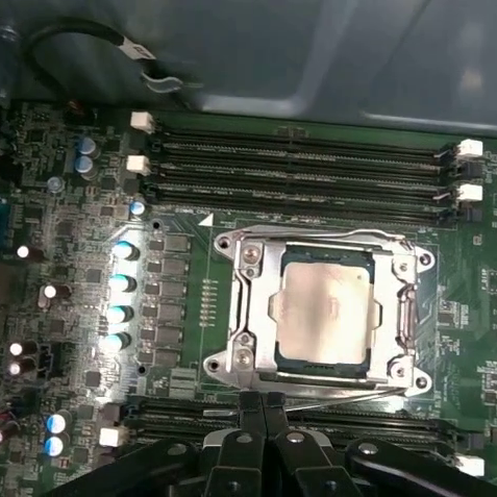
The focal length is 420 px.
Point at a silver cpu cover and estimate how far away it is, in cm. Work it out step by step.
Position in the image: (327, 314)
Endpoints: (230, 308), (415, 316)
Apparent size = sqrt((415 - 230)^2 + (316 - 308)^2) = 185 px
Actual size: about 8.2 cm
Depth = focal length * actual size / apparent size = 420 * 8.2 / 185 = 18.6 cm
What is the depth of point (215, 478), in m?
0.089
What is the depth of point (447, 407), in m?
0.185
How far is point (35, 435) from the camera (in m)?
0.181
